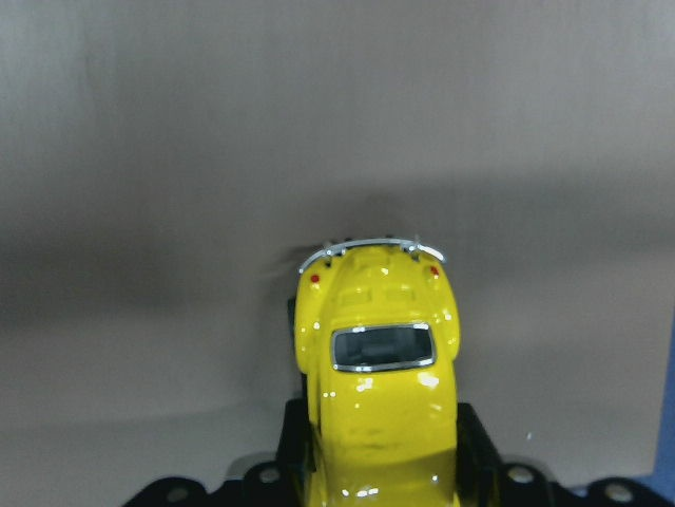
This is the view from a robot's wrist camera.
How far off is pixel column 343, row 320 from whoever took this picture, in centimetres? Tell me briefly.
12.8 centimetres or so.

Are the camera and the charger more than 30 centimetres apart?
No charger in view, so I can't say.

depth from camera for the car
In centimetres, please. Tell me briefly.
Around 12.5 centimetres.

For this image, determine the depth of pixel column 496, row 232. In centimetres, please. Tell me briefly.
15.2 centimetres from the camera.

